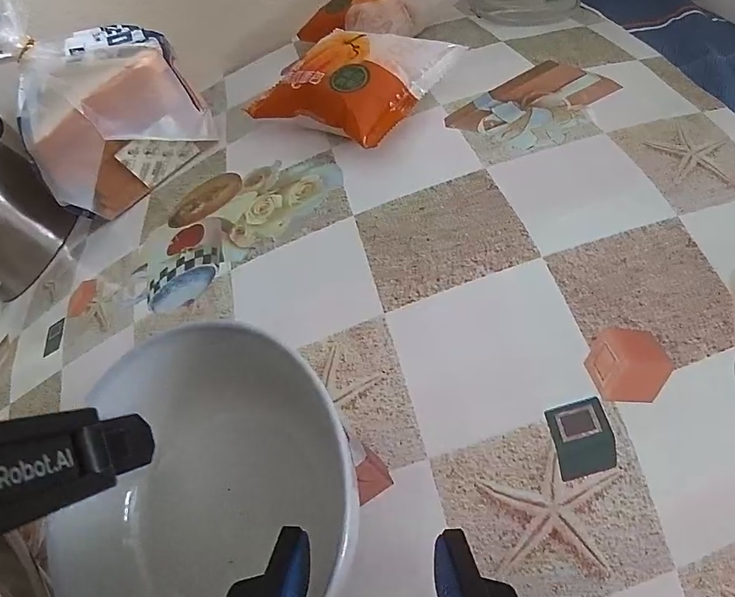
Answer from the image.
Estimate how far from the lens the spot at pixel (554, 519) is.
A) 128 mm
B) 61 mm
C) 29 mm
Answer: A) 128 mm
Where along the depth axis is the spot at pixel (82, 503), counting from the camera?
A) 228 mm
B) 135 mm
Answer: B) 135 mm
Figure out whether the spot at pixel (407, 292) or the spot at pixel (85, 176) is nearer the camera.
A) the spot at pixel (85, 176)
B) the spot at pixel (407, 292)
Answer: B) the spot at pixel (407, 292)
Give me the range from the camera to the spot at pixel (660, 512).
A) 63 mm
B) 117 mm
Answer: B) 117 mm
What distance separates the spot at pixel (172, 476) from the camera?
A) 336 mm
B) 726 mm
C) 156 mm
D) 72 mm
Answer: C) 156 mm
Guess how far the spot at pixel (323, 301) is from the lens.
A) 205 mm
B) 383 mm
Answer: A) 205 mm
